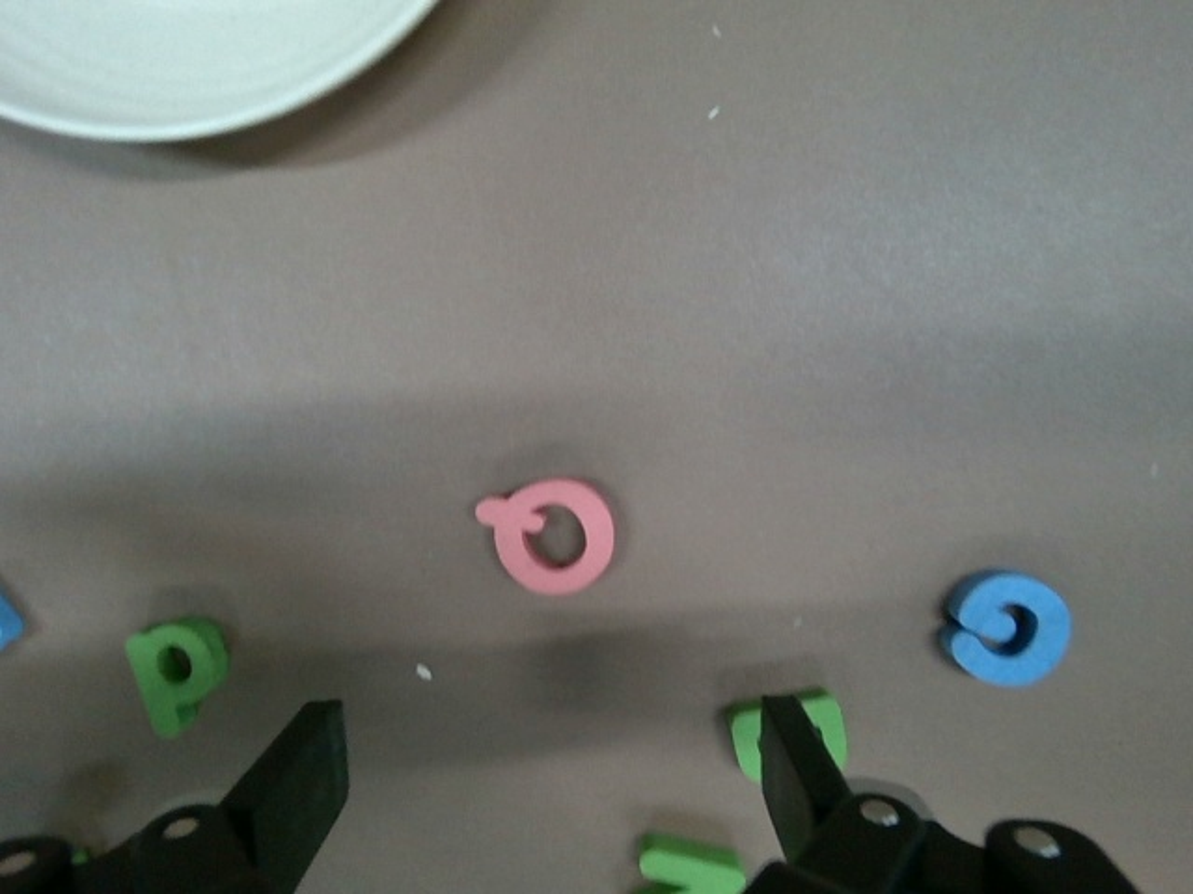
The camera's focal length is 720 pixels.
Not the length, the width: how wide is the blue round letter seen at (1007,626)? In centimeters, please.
3.3 cm.

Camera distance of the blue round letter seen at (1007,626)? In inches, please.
7.8 in.

